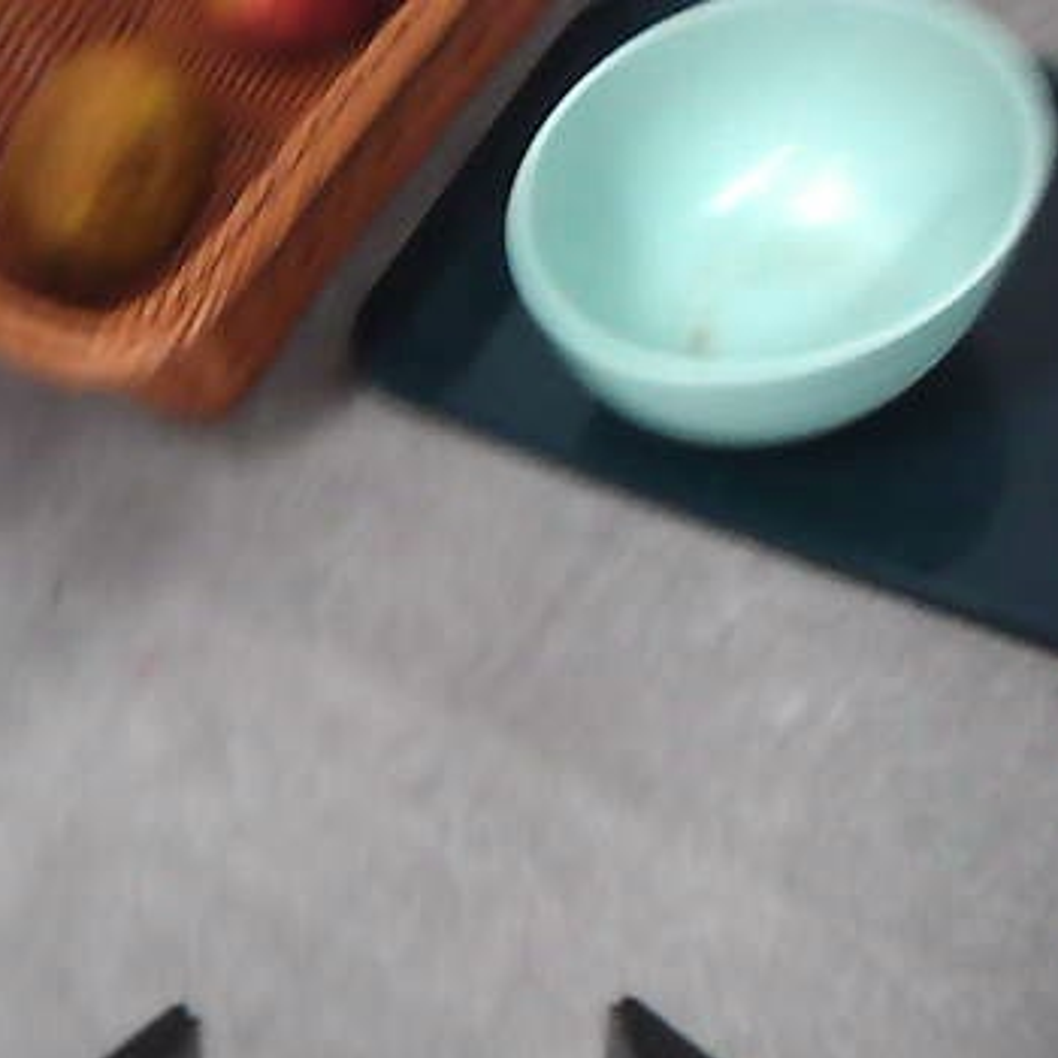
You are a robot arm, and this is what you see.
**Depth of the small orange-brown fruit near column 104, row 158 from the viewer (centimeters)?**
41.1

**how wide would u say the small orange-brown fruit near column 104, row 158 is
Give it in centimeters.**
8.0

